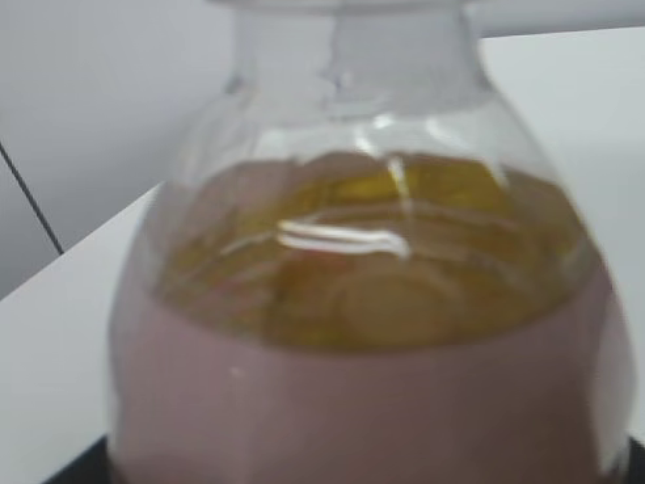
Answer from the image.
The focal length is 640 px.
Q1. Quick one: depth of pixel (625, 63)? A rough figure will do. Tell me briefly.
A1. Pixel (625, 63) lies at roughly 512 mm from the camera.

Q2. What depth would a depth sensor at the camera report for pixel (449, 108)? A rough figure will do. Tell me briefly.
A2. The picture puts pixel (449, 108) at a depth of 527 mm.

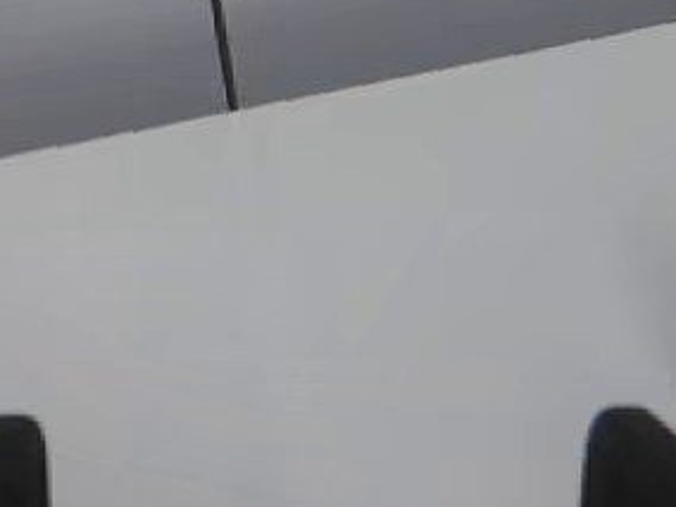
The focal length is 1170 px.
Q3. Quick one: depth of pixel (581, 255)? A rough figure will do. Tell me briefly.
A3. Pixel (581, 255) lies at roughly 552 mm from the camera.

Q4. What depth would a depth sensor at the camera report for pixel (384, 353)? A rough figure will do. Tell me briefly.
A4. The picture puts pixel (384, 353) at a depth of 514 mm.

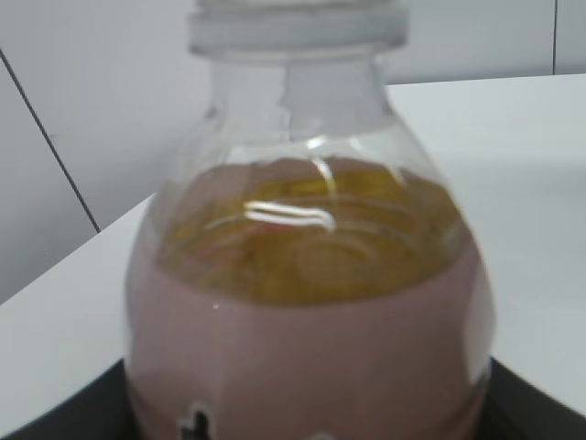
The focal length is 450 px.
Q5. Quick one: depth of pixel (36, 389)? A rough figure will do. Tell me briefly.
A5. Pixel (36, 389) lies at roughly 316 mm from the camera.

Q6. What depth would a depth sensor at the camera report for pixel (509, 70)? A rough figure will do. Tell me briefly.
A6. The picture puts pixel (509, 70) at a depth of 588 mm.

